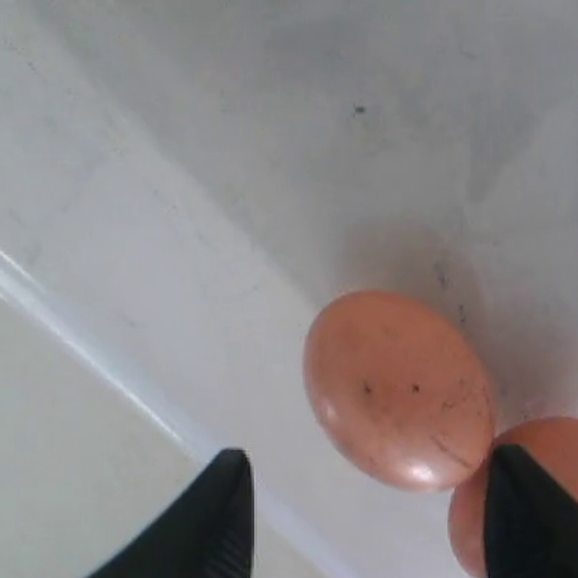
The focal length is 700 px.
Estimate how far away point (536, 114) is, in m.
0.17
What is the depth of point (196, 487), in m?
0.10
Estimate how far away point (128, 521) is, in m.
0.25
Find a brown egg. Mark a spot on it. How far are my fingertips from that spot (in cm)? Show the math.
Where the fingertips would meet: pixel (372, 497), depth ≈ 12.0 cm
Brown egg: pixel (398, 386), depth ≈ 15.5 cm
Ahead = object depth − fingertip depth = 15.5 − 12.0 = 3.5 cm
Right of the fingertips ≈ 0.6 cm
Down from the fingertips ≈ -1.5 cm
Straight-line distance = √(ahead² + right² + down²) = √(3.5² + 0.6² + (-1.5)²) = 3.9 cm
